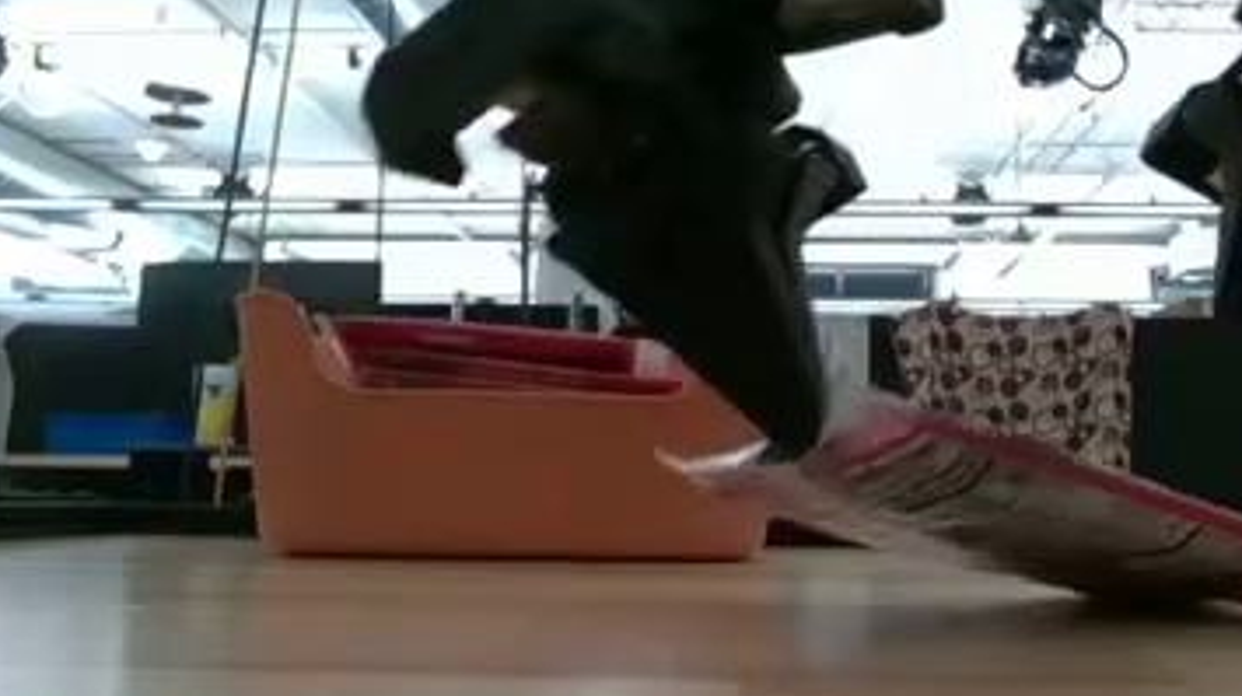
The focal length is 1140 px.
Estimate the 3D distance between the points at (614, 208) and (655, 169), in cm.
1.3
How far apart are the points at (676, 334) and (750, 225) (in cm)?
3.2
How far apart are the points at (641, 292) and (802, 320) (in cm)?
4.1
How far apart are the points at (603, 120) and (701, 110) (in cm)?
2.2
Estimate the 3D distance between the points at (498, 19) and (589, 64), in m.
0.047
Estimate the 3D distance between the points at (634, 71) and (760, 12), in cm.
3.5
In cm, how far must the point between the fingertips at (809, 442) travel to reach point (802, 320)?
3.1
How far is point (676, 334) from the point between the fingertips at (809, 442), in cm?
4.1
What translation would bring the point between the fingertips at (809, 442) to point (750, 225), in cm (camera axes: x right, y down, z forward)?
-1.5, -5.1, -1.0
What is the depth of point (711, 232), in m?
0.273
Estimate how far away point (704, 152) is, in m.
0.251
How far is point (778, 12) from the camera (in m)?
0.278
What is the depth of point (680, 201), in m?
0.271
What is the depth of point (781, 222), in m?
0.289
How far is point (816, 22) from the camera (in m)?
0.287
